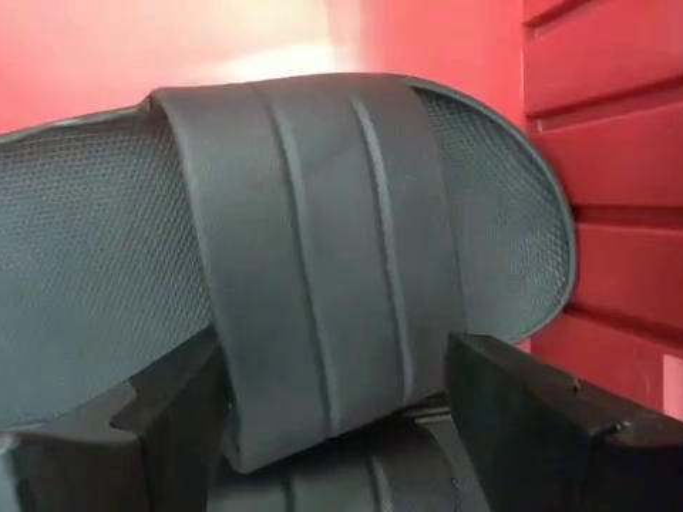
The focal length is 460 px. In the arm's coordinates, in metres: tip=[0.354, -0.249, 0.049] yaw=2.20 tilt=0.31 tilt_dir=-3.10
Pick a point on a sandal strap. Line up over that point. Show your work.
Sandal strap: at (327, 256)
Where the gripper would land: (336, 336)
Offset right in the picture ~ -0.004 m
Offset up in the picture ~ 0.020 m
Picture right, in the arm's axes = (cos(yaw), sin(yaw)) = (cos(2.20), sin(2.20)) = (-0.589, 0.808)
Picture up, in the arm's axes = (-sin(yaw), cos(yaw)) = (-0.808, -0.589)
Move = offset right * picture right + offset up * picture up = -0.004 * (-0.589, 0.808) + 0.020 * (-0.808, -0.589) = (-0.014, -0.015) m
New position = tip + move = (0.354, -0.249) + (-0.014, -0.015) = (0.340, -0.264) m
Distance to move = sqrt((-0.014)**2 + (-0.015)**2) = 0.021 m
Lined up already (within 0.02 m)? 0.021 >= 0.02, so no
